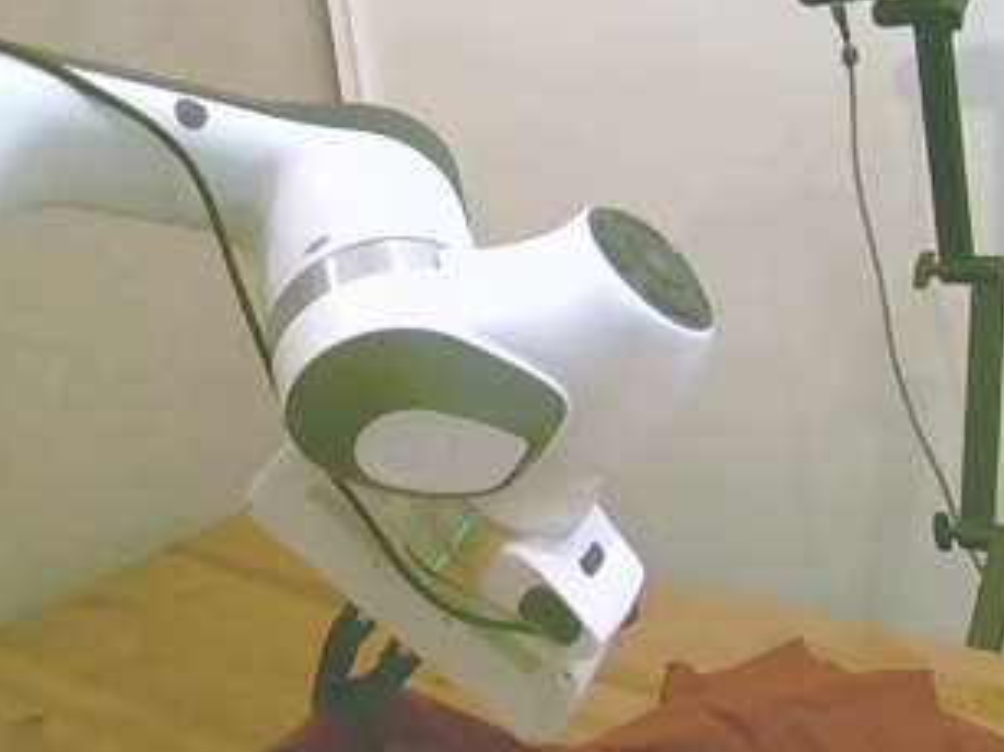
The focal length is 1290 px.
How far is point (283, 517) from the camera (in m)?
0.660
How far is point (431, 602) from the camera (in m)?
0.638
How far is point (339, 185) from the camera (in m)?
0.534
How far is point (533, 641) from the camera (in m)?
0.618
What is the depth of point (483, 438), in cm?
50.0
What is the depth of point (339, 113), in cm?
56.5
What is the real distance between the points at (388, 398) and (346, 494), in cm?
17.0
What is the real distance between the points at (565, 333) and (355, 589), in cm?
22.0
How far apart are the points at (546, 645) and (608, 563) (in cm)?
4.8
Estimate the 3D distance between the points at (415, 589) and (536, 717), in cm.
8.6
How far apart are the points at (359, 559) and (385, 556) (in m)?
0.016
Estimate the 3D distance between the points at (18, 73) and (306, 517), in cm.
27.4
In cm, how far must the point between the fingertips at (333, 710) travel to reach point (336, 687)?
3.2
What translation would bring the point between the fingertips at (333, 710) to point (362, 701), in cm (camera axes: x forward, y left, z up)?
-3.1, -1.9, 1.4
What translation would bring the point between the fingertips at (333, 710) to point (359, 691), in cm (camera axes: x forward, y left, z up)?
-3.2, -1.7, 1.9
